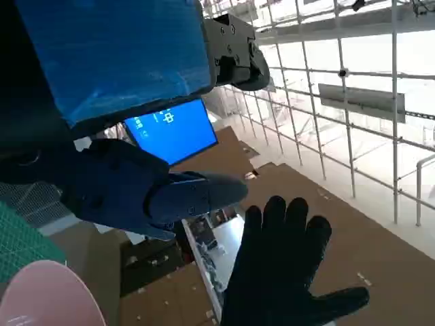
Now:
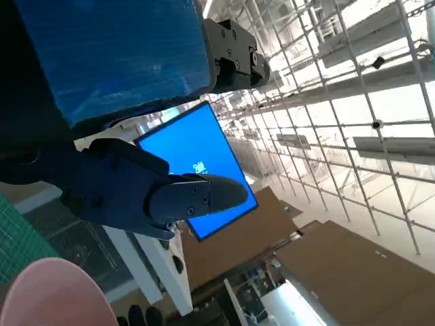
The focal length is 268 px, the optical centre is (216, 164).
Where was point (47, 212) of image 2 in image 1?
out of view
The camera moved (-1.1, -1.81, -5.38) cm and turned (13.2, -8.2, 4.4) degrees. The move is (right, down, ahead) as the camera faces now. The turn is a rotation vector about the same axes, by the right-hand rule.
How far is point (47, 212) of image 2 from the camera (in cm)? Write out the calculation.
In image 1: out of view, so can't triangulate
Depth by eye ≈ 103.9 cm
